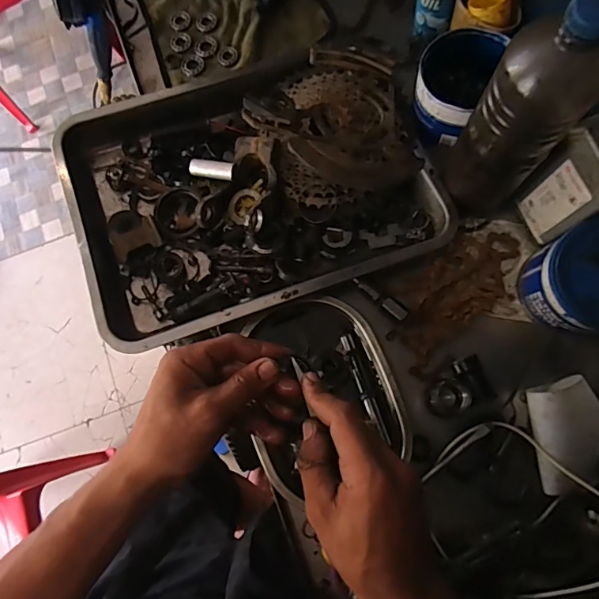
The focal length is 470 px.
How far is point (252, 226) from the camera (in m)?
0.488
